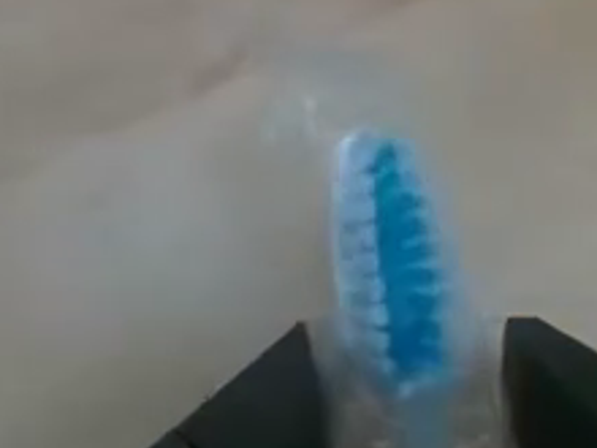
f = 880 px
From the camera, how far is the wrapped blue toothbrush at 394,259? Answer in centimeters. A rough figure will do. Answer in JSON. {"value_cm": 11}
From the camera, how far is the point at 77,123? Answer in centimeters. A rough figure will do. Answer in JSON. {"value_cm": 12}
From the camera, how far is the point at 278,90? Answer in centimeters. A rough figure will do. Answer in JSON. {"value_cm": 12}
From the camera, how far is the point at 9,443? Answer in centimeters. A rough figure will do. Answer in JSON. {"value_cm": 11}
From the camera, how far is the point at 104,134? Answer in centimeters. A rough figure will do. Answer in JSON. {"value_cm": 12}
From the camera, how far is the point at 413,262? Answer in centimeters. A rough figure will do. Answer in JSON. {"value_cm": 11}
